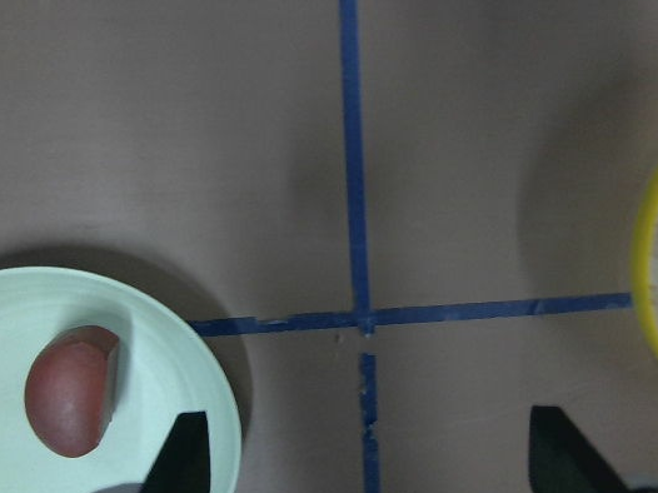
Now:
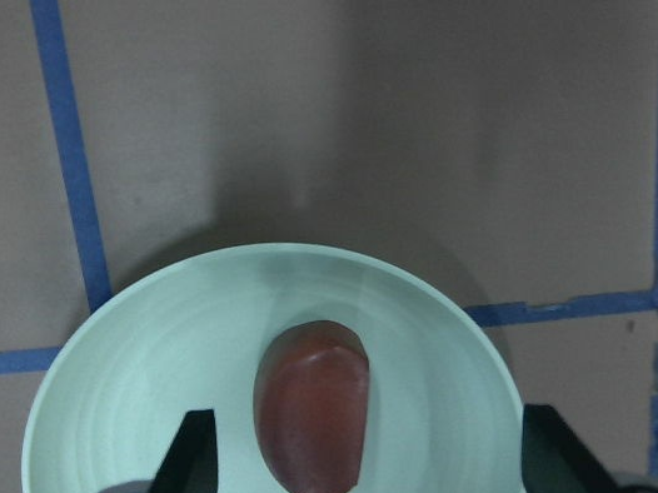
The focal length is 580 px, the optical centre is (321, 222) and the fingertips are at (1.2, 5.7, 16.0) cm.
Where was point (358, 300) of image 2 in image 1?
[122, 313]
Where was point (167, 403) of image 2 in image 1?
out of view
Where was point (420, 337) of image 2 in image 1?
[167, 341]
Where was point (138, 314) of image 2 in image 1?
out of view
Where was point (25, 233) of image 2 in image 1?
out of view
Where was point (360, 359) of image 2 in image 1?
[100, 352]
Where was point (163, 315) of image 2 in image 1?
out of view
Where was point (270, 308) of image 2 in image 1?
[57, 315]
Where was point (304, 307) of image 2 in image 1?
[82, 315]
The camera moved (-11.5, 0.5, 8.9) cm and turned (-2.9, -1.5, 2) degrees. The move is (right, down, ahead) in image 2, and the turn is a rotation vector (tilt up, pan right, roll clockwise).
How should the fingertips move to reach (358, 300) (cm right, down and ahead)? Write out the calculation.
Match in image 1: (122, 313)
Lens distortion: small
Without the rotation = (122, 313) rotated by (2.9, 1.5, -2) degrees = (143, 289)
Shift in x = 143 - 358 = -215 px
Pixels from centre = 143 - 321 = -178 px
Depth = (focal length × move right - pixels from centre × move ahead) / shift = (580 × (-11.5) - (-178) × 8.9) / (-215) = (-6670 - (-1584.2)) / (-215) = -5085.8 / (-215) = 23.7 cm
Right of the camera = (x - centre x) × depth / focal length = (358 - 321) × 23.7 / 580 = 1.5 cm
Down from the camera = (y - centre y) × depth / focal length = (300 - 222) × 23.7 / 580 = 3.2 cm
Offset = (right, down, depth) - fingertips = (1.5, 3.2, 23.7) - (1.2, 5.7, 16.0) = (0.3, -2.5, 7.7) cm
Is that point where the fingertips would close? no
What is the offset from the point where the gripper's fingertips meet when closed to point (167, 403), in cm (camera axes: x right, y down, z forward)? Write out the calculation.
Match in image 1: out of view, so can't triangulate
Depth by eye ≈ 24.0 cm
Right of the camera = (x - centre x) × depth / focal length = (167 - 321) × 24.0 / 580 = -6.4 cm
Down from the camera = (y - centre y) × depth / focal length = (403 - 222) × 24.0 / 580 = 7.5 cm
Offset = (right, down, depth) - fingertips = (-6.4, 7.5, 24.0) - (1.2, 5.7, 16.0) = (-7.6, 1.8, 8.0) cm
Is that point where the fingertips would close? no
